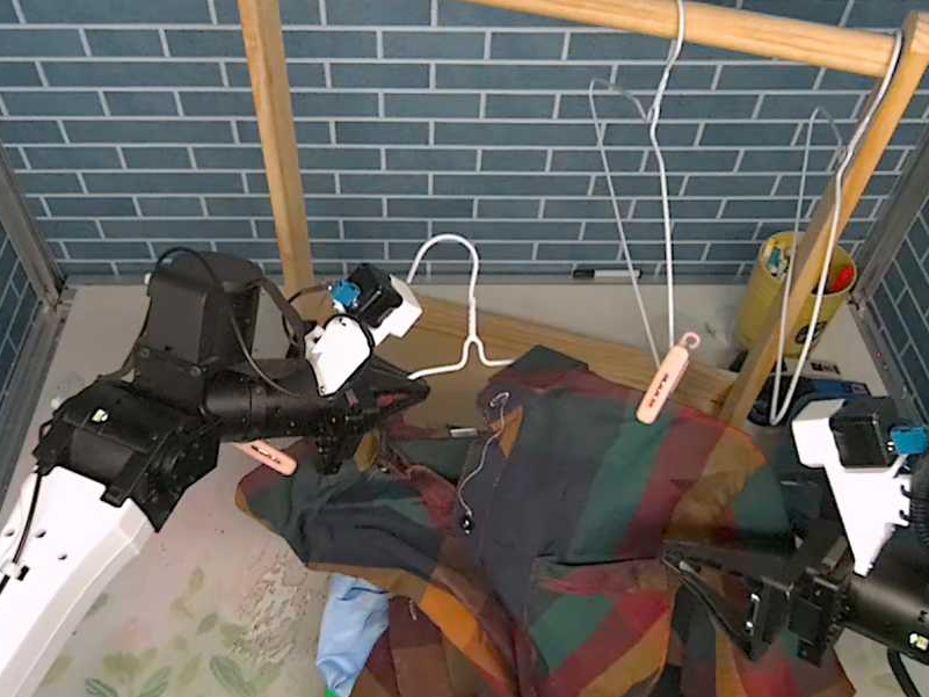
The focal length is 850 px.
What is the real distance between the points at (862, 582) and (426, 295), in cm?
74.4
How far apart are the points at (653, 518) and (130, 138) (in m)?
0.823
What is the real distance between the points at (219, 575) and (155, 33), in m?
0.619
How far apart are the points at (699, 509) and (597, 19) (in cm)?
37.3
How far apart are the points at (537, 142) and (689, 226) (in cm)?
26.2
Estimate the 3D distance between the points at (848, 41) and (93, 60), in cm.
80.9
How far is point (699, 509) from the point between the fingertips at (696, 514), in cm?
5.0
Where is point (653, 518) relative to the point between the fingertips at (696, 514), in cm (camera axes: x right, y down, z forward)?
-1.4, 1.3, 5.3
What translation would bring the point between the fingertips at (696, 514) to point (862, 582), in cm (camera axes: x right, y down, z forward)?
6.5, 2.2, -8.4
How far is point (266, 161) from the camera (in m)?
0.853
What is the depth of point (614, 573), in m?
0.613
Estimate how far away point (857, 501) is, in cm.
46.2
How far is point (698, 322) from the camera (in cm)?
119.9
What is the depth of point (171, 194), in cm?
116.0
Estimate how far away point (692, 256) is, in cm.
124.3
